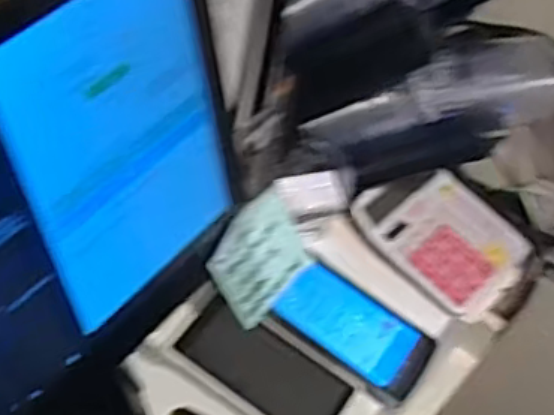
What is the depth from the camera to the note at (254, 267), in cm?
59.8
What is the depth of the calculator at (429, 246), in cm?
82.4
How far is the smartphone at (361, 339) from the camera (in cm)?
74.7
